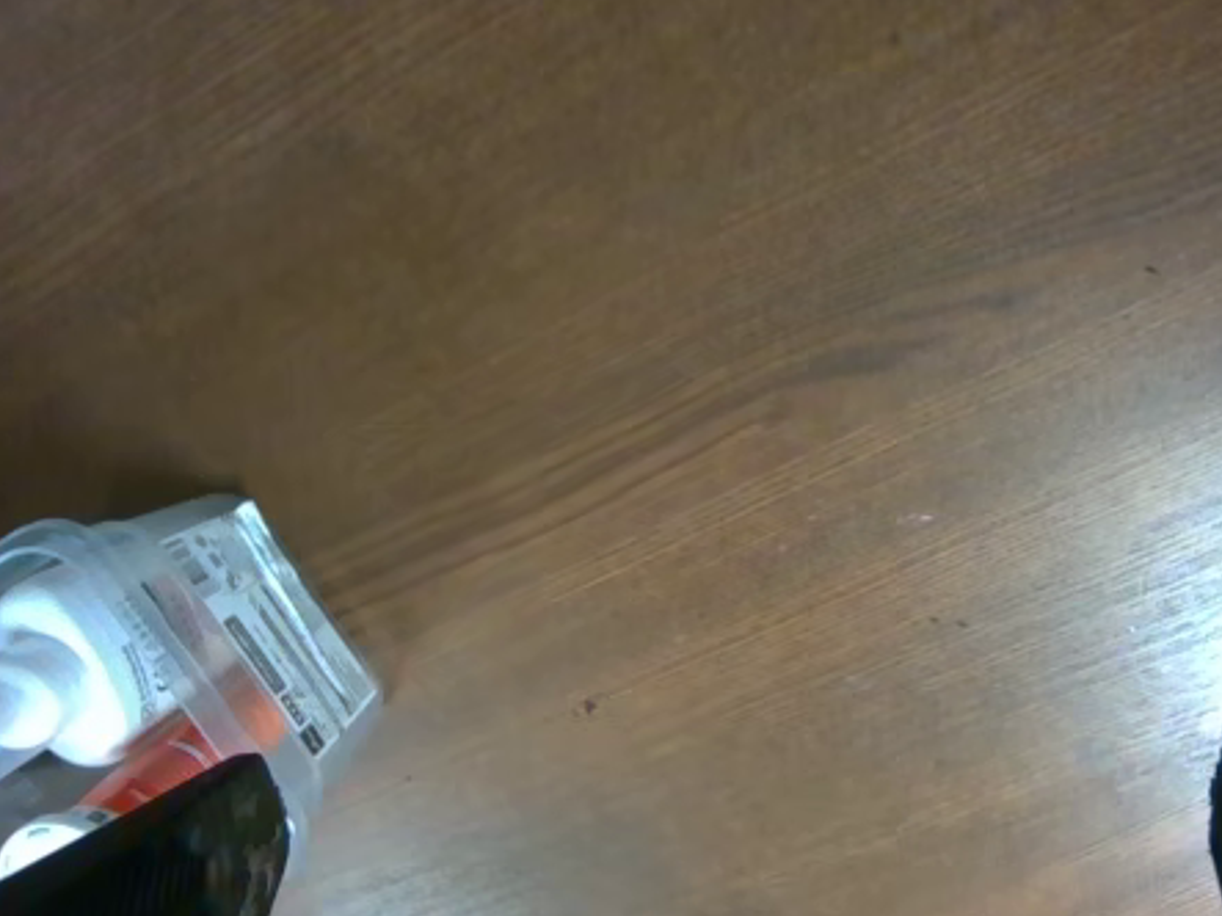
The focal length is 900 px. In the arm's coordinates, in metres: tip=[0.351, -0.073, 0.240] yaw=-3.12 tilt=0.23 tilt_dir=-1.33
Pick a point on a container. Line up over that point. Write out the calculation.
Container: at (188, 586)
Spot straight below the gripper: (750, 437)
Error right in the image ≈ -0.182 m
Error up in the image ≈ -0.040 m
Image right, in the arm's axes = (cos(yaw), sin(yaw)) = (cos(-3.12), sin(-3.12)) = (-1.000, -0.022)
Image up, in the arm's axes = (-sin(yaw), cos(yaw)) = (0.022, -1.000)
Move = error right × image right + error up × image up = -0.182 × (-1.000, -0.022) + (-0.040) × (0.022, -1.000) = (0.181, 0.044) m
Target = tip + move = (0.351, -0.073) + (0.181, 0.044) = (0.532, -0.029) m
Distance to move = √(0.181² + 0.044²) = 0.186 m
Lined up already (within 0.02 m)? 0.186 ≥ 0.02, so no
